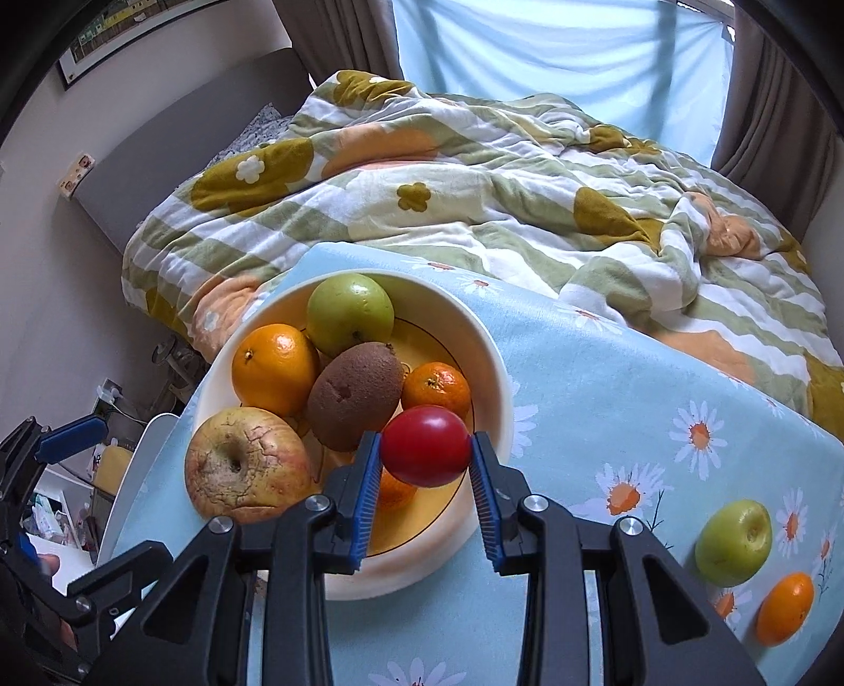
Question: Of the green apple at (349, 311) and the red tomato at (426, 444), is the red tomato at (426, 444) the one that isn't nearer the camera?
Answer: No.

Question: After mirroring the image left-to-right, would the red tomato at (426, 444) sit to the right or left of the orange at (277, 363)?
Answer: Left.

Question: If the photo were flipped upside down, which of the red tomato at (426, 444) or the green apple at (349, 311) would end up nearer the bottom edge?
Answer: The green apple.

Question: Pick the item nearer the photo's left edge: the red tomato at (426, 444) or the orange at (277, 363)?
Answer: The orange.

